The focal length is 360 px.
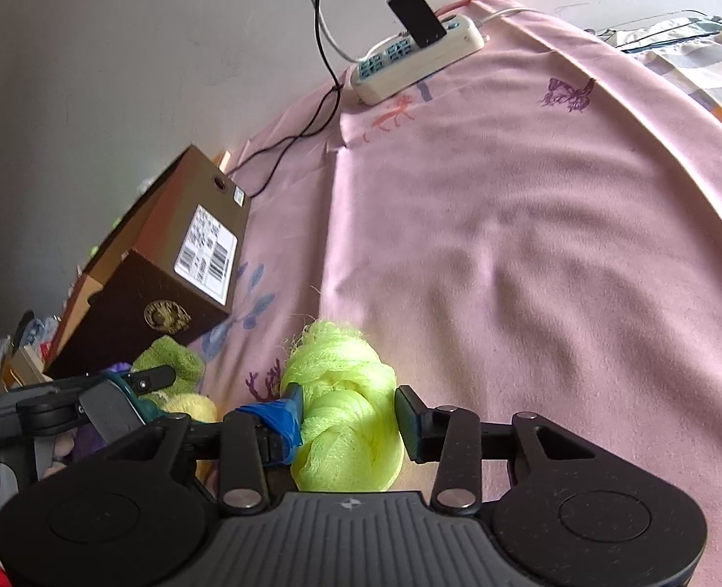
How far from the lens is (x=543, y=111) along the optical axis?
8.88 inches

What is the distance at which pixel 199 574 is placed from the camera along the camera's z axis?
35mm

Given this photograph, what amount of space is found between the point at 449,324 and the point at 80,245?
1.016 meters

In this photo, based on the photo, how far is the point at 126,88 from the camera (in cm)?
50.8

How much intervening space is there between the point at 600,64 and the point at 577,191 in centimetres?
16.0

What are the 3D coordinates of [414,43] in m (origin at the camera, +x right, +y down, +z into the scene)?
(0.065, -0.296, 0.356)

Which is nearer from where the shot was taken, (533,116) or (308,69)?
(533,116)

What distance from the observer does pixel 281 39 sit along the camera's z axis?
495 mm

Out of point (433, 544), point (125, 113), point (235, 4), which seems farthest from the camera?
point (125, 113)

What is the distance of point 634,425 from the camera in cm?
10.6

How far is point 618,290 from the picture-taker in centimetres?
13.7

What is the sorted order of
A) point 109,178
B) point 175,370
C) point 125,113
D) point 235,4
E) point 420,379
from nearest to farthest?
point 420,379
point 175,370
point 235,4
point 125,113
point 109,178

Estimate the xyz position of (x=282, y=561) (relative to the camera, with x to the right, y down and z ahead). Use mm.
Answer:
(-11, 38, 41)

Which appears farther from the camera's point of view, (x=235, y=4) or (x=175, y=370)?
(x=235, y=4)

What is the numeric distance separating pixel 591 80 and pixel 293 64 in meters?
0.497

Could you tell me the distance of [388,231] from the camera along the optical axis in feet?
0.833

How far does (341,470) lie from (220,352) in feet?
0.714

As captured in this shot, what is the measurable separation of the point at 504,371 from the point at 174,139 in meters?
0.719

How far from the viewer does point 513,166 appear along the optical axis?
0.216m

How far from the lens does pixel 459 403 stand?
0.158m

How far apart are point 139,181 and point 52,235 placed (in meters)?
0.384

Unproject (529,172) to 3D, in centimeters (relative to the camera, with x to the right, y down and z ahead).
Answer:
(10.6, -7.6, 20.4)

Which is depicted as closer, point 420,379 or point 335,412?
point 335,412
